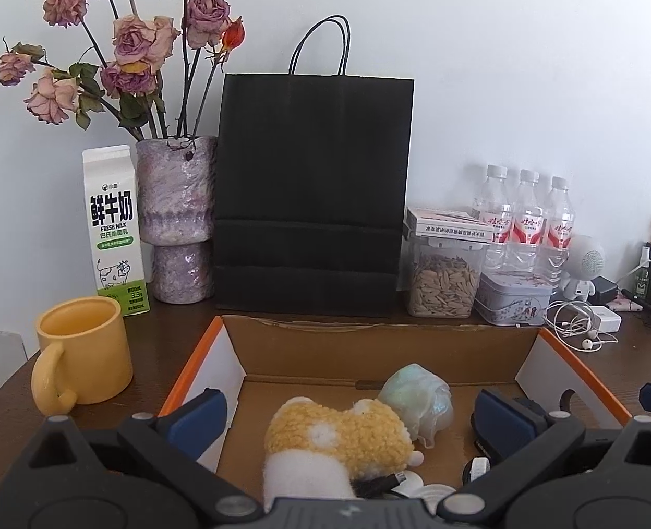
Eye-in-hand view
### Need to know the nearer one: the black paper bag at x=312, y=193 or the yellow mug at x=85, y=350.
That would be the yellow mug.

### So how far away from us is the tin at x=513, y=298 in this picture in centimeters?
About 50.7cm from the camera.

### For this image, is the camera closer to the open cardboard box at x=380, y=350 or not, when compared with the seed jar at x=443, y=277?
Yes

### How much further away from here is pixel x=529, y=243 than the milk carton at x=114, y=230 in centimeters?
11.2cm.

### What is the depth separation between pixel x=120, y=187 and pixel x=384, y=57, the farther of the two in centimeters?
The gap is 9.5cm.

